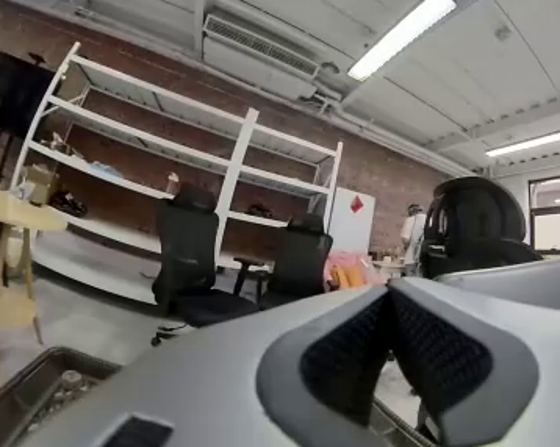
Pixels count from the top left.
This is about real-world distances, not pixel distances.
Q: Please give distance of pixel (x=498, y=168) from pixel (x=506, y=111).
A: 1.77 m.
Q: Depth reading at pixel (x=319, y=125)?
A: 2.75 m.
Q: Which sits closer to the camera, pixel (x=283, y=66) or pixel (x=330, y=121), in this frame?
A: Pixel (x=283, y=66).
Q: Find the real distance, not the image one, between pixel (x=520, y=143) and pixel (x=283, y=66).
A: 2.97 m.
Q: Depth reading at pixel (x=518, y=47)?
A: 0.90 m.
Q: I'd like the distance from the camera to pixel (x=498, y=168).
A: 2.92 m.
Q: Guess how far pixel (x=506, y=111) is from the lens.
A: 1.70 m.
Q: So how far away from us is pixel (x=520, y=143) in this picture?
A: 1.73 m.
